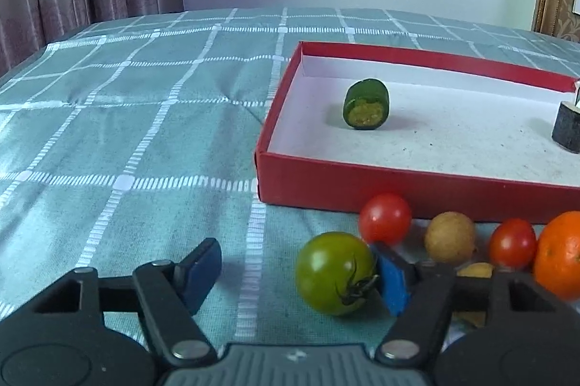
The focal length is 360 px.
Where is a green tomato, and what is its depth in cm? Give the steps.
Location: (334, 264)
Opposite edges: (295, 275), (374, 271)
Span in pixels = √((374 − 295)² + (275 − 271)²) = 79 px
Actual span ≈ 3.0 cm
Depth = focal length × actual span ÷ span in pixels = 360 × 3.0 ÷ 79 = 13.7 cm
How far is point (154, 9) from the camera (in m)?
1.112
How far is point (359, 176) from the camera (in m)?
0.170
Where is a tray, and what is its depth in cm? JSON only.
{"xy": [464, 141], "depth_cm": 24.7}
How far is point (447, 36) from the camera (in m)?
0.490
